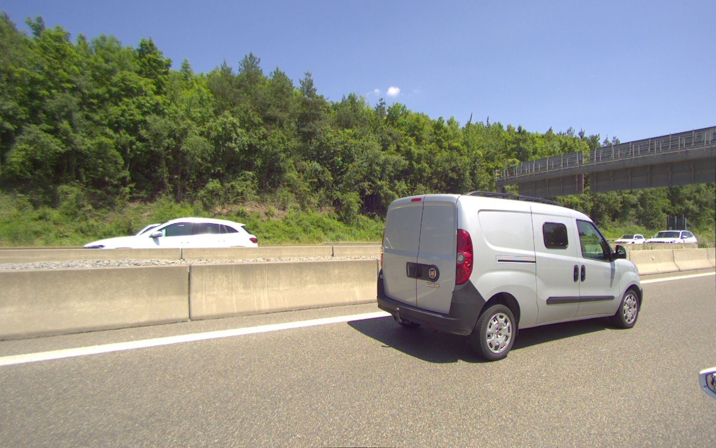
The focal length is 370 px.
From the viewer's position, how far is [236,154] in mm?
36237

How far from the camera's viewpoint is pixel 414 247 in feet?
12.8

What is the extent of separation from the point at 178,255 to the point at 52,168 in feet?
104

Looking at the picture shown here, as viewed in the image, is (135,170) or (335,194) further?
(335,194)

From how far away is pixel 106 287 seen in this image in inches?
204

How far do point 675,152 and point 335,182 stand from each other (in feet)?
97.7

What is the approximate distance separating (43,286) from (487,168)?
55573 mm

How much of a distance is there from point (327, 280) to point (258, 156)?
33.1m

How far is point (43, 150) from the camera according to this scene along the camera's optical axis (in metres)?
27.2

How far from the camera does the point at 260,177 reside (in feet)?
124

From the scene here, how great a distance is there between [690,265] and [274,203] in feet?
104

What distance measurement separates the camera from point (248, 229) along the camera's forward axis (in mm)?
10771

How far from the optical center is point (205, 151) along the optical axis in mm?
32441

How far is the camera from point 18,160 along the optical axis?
2785 cm

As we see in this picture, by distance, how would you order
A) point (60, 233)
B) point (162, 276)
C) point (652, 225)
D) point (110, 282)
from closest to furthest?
point (110, 282), point (162, 276), point (60, 233), point (652, 225)

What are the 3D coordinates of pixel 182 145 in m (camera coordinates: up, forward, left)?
(6.46, 30.48, 14.75)

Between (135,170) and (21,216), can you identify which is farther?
(135,170)

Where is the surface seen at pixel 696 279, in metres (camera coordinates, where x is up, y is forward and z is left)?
(-1.55, 11.19, -10.22)

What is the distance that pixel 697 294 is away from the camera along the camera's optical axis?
8620mm

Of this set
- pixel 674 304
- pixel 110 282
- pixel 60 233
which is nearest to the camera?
pixel 110 282

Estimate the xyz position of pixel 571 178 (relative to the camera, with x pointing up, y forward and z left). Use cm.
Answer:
(461, 3631, -2087)

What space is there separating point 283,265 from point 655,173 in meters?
35.5
